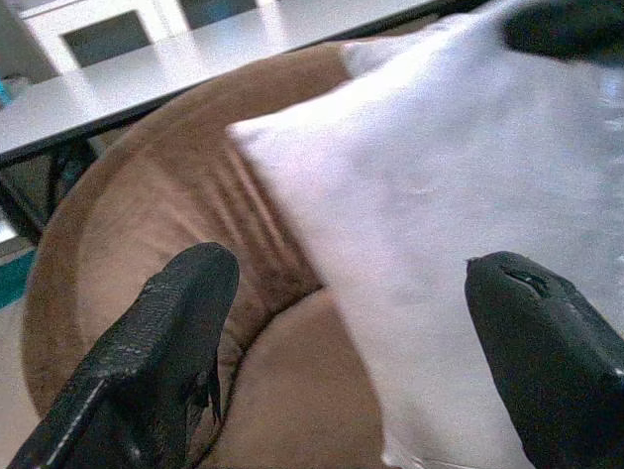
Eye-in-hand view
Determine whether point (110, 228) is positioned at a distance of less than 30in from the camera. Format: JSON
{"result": true}

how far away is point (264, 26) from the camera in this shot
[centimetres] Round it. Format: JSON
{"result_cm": 98}

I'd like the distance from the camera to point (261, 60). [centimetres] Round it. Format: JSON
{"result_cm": 71}

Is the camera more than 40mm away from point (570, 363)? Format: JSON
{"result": true}

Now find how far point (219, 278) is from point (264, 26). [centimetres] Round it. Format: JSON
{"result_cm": 104}

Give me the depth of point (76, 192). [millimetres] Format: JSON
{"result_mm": 579}

